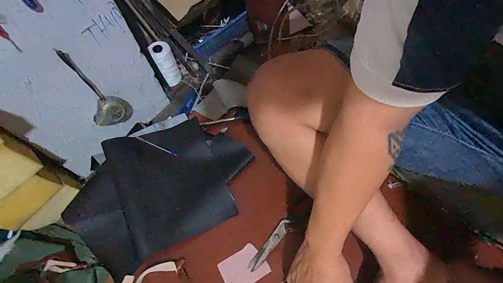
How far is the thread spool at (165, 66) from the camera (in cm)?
79.1
